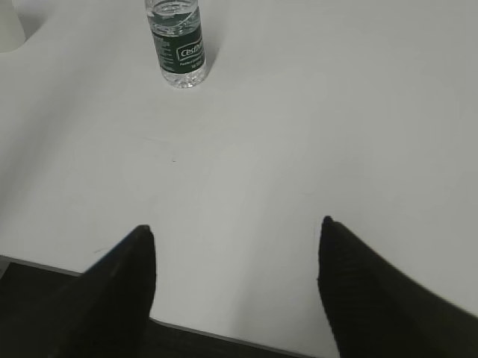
* **the bottle separation from fingertips:** 357 mm
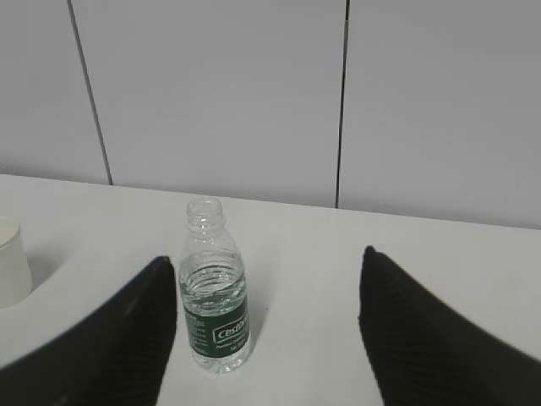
* **the bottle separation from fingertips:** 248 mm
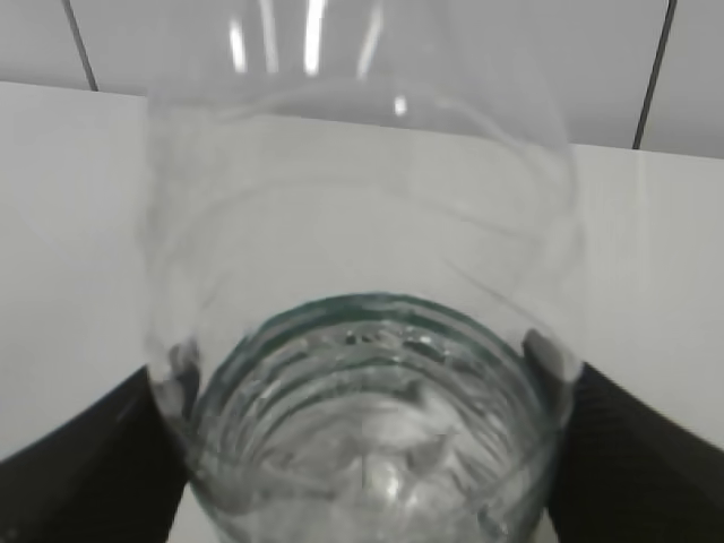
* **the bottle at (x=362, y=226) separation from fingertips:** 169 mm
